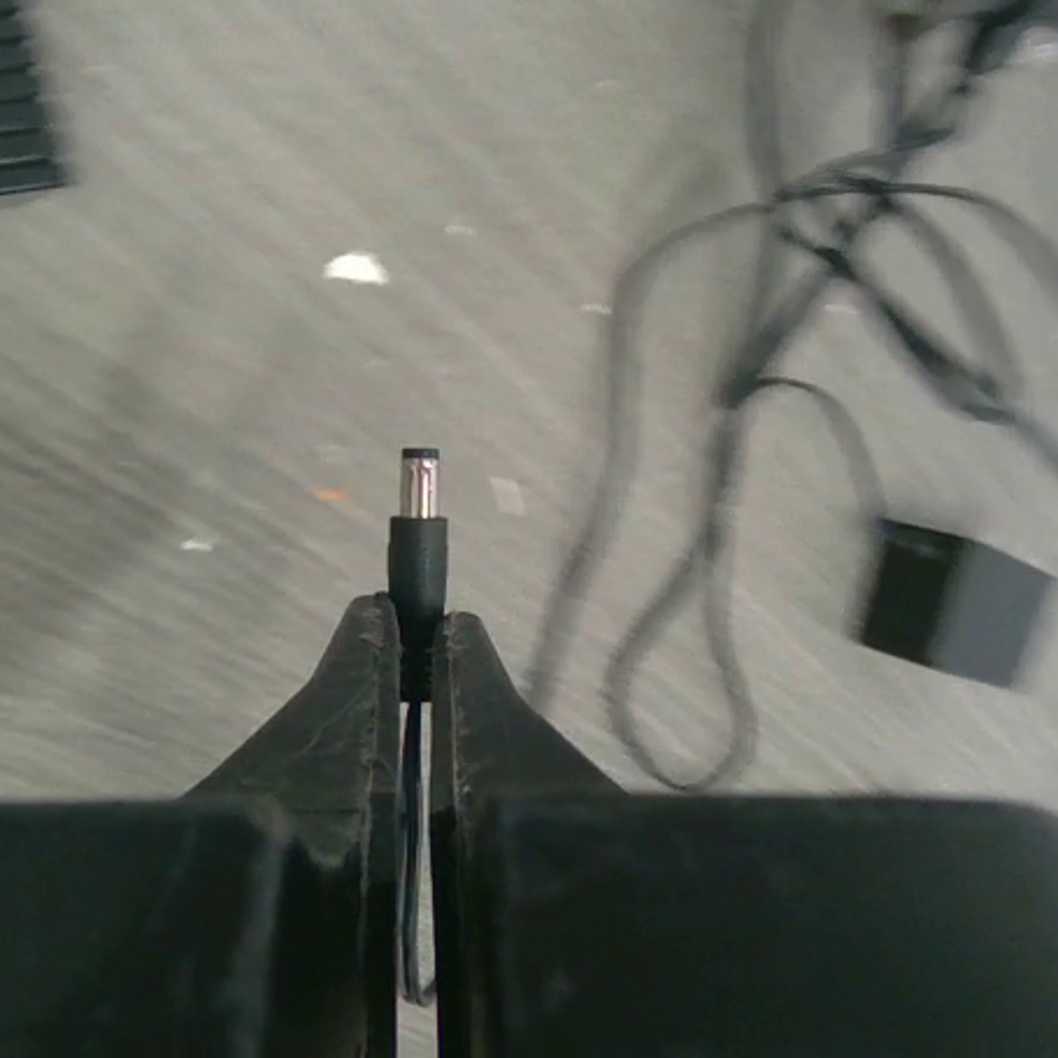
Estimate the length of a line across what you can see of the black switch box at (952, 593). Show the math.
True size ~ 4.2 cm
Edges: (929, 667), (970, 541)
Size in the image = sqrt((970 - 929)**2 + (667 - 541)**2) = 133 px
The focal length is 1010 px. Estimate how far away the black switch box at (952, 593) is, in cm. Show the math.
Distance = focal length * true size / size in the image = 1010 * 4.2 / 133 = 31.9 cm
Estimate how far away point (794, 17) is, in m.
0.270
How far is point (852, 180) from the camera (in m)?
0.292
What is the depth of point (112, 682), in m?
0.187
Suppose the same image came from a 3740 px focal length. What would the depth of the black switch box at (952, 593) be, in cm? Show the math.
Distance = focal length * true size / size in the image = 3740 * 4.2 / 133 = 118.1 cm
